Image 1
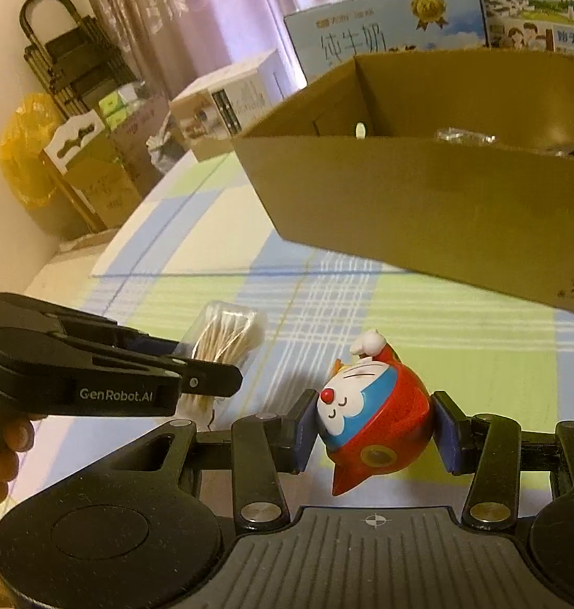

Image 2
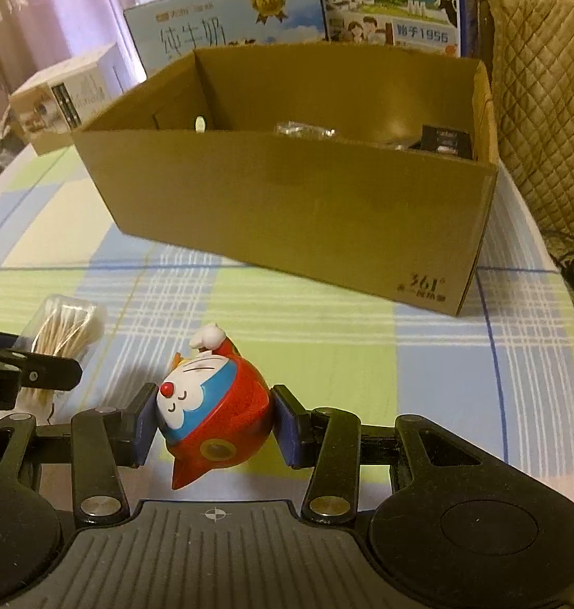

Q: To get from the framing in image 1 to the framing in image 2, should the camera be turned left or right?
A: right
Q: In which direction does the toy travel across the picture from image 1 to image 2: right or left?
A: left
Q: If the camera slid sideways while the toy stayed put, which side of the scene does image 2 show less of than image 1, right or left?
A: left
